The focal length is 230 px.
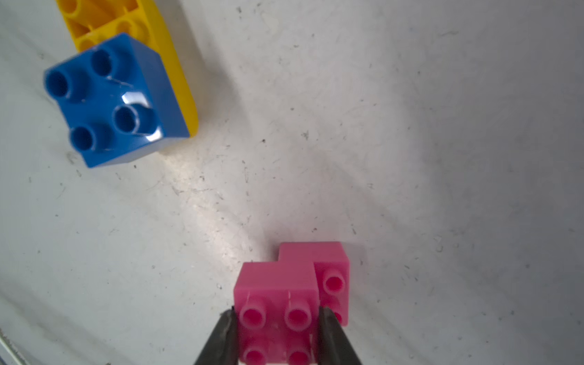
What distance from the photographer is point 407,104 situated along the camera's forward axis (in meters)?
0.11

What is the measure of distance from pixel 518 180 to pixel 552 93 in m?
0.04

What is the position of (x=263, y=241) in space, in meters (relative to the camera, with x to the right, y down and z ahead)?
(-0.015, 0.029, 0.120)

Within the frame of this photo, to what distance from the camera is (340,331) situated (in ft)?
0.26

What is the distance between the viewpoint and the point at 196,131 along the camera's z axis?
0.337ft

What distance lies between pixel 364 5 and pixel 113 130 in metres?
0.11

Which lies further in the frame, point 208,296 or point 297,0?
point 208,296

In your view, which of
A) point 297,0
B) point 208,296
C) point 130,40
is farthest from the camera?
point 208,296

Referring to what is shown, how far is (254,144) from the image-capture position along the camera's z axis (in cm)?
11.1

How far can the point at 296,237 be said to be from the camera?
0.12 meters

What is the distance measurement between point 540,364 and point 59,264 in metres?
0.27

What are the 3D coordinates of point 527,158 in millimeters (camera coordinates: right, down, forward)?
(108, -10, 116)

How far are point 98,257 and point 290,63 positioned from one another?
138 mm

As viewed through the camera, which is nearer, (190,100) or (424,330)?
(190,100)

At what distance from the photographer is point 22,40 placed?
10.1cm

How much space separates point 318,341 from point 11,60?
0.18 metres

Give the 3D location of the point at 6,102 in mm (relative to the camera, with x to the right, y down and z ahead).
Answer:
(-139, -36, 105)

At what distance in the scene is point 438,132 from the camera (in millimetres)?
113

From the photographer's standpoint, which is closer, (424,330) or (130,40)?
(130,40)

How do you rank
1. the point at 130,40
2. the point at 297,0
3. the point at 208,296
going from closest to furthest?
1. the point at 130,40
2. the point at 297,0
3. the point at 208,296

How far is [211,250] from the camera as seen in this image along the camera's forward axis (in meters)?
0.12

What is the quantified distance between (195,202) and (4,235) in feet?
0.36

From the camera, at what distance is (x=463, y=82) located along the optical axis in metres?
0.11
